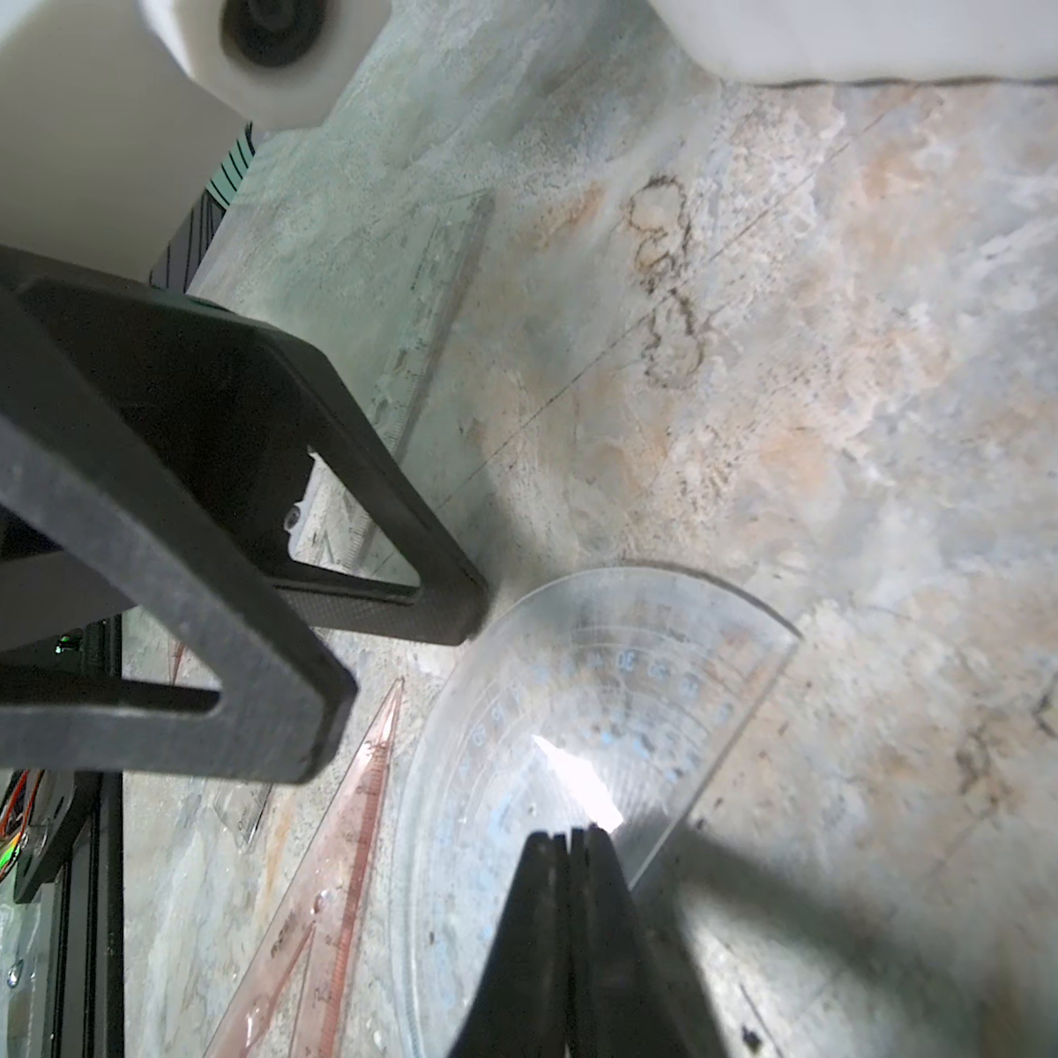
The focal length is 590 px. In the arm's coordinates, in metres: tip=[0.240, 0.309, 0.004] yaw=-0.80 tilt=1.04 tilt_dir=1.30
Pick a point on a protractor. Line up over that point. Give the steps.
Protractor: pixel (566, 697)
Where the gripper would land: (586, 856)
Gap right in the picture ~ -0.003 m
Gap up in the picture ~ 0.024 m
Picture right, in the arm's axes = (cos(yaw), sin(yaw)) = (cos(-0.80), sin(-0.80)) = (0.697, -0.717)
Picture up, in the arm's axes = (-sin(yaw), cos(yaw)) = (0.717, 0.697)
Move = gap right * picture right + gap up * picture up = -0.003 * (0.697, -0.717) + 0.024 * (0.717, 0.697) = (0.015, 0.019) m
Target = tip + move = (0.240, 0.309) + (0.015, 0.019) = (0.255, 0.328) m
Distance to move = sqrt(0.015**2 + 0.019**2) = 0.024 m
Lined up before moving (within 0.02 m)? 0.024 >= 0.02, so no
